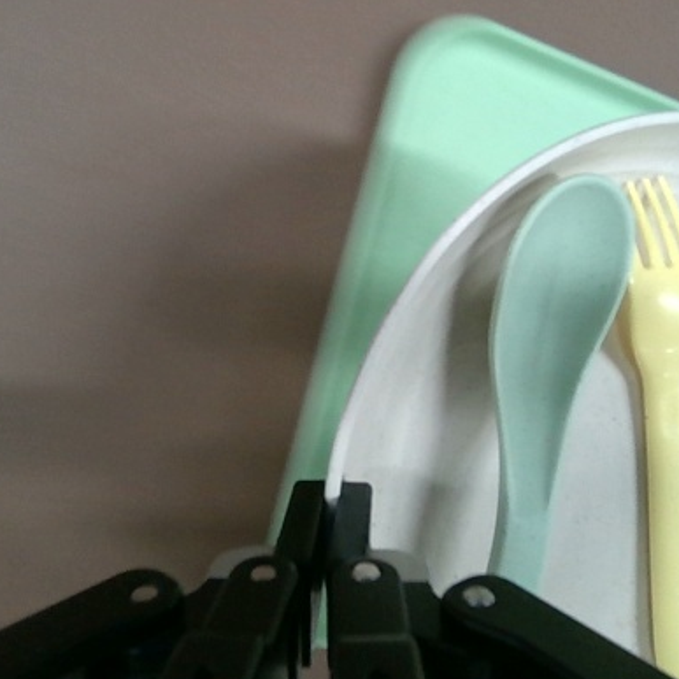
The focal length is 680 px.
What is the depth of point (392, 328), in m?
0.156
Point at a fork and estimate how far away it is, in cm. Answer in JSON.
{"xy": [667, 297], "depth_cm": 18.8}
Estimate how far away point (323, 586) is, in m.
0.136
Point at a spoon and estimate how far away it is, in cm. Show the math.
Location: (565, 274)
Edge pixels: (498, 502), (594, 176)
Apparent span = sqrt((594 - 498)^2 + (502 - 176)^2) = 340 px
Real span: about 8.4 cm
Distance = focal length * real span / apparent span = 680 * 8.4 / 340 = 16.8 cm
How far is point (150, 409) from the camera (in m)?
0.252
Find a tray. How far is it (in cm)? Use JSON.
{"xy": [483, 95], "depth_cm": 27.9}
